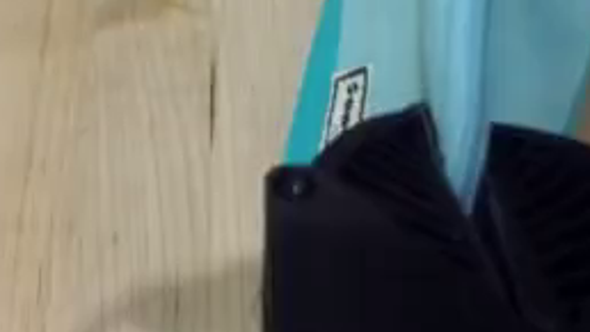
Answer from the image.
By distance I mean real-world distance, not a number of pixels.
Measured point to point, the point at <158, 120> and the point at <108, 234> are 1.7 inches apart.
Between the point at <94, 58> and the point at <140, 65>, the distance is 0.7 inches.
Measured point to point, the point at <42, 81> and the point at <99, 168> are 1.7 inches apart.
